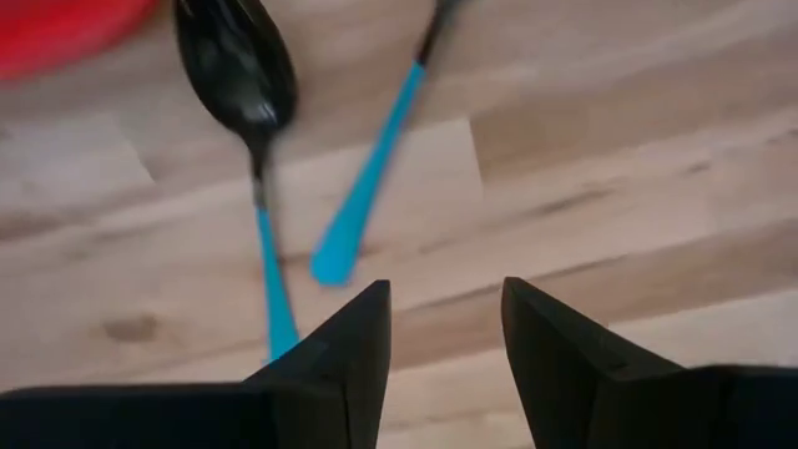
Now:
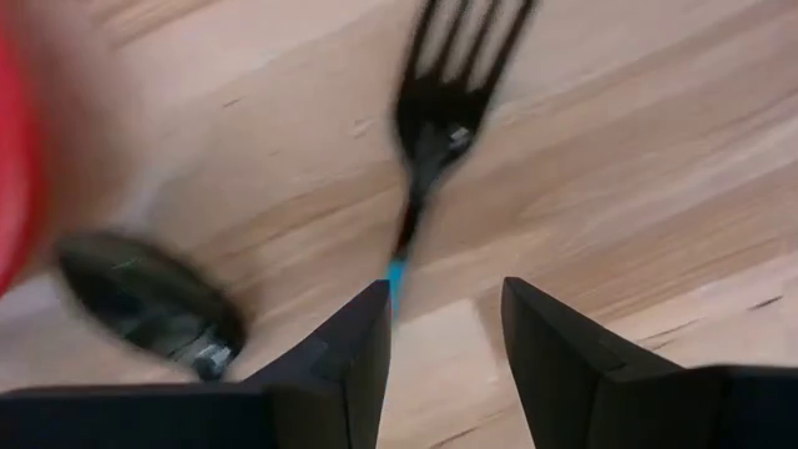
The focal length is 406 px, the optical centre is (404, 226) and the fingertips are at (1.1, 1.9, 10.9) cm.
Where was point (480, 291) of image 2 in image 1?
[477, 111]
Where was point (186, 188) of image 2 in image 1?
out of view
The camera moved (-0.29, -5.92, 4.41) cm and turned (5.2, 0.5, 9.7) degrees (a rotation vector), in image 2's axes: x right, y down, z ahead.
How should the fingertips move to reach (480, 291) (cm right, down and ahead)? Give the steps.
In image 1: (477, 111)
Lens distortion: small
With the camera's turn undone = (477, 111) rotated by (-5.2, -0.5, -9.7) degrees = (455, 140)
Parallax in y = 140 - 291 = -151 px
Pixels from centre = 140 - 226 = -86 px
Depth = (focal length * move down - pixels from centre * move ahead) / parallax = (406 * (-5.92) - (-86) * 4.41) / (-151) = (-2403.52 - (-379.26)) / (-151) = -2024.26 / (-151) = 13.4 cm
Right of the camera = (x - centre x) * depth / focal length = (480 - 404) * 13.4 / 406 = 2.5 cm
Down from the camera = (y - centre y) * depth / focal length = (291 - 226) * 13.4 / 406 = 2.1 cm
Offset = (right, down, depth) - fingertips = (2.5, 2.1, 13.4) - (1.1, 1.9, 10.9) = (1.4, 0.2, 2.5) cm
Between the fingers? no
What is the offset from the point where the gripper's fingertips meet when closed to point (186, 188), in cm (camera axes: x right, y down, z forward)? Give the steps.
In image 1: out of view, so can't triangulate
Estimated depth ≈ 11.5 cm
Right of the camera = (x - centre x) * depth / focal length = (186 - 404) * 11.5 / 406 = -6.2 cm
Down from the camera = (y - centre y) * depth / focal length = (188 - 226) * 11.5 / 406 = -1.1 cm
Offset = (right, down, depth) - fingertips = (-6.2, -1.1, 11.5) - (1.1, 1.9, 10.9) = (-7.3, -3.0, 0.6) cm
Between the fingers? no
